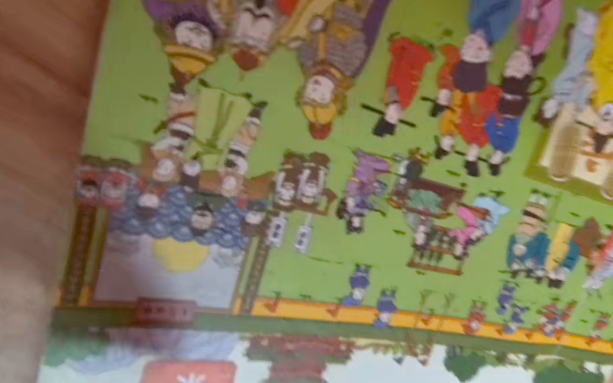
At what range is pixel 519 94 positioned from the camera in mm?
122

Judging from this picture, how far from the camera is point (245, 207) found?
0.112m

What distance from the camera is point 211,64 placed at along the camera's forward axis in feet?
0.335

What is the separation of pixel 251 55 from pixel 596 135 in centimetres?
11.2

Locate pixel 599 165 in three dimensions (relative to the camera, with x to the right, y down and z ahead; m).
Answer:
(0.100, -0.009, 0.136)

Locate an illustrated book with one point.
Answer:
(368, 164)

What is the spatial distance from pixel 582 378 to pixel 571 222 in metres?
0.072

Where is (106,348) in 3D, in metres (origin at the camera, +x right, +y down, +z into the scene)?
(-0.045, 0.035, 0.115)

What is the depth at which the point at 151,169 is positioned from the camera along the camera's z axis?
0.105m

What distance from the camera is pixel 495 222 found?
132 millimetres

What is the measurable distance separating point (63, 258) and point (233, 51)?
0.184 feet

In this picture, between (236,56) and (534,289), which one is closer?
(236,56)

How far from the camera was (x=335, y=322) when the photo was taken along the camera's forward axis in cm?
12.7

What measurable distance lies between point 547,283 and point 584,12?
0.084 metres

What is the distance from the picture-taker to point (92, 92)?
100mm

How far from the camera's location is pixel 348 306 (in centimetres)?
12.7
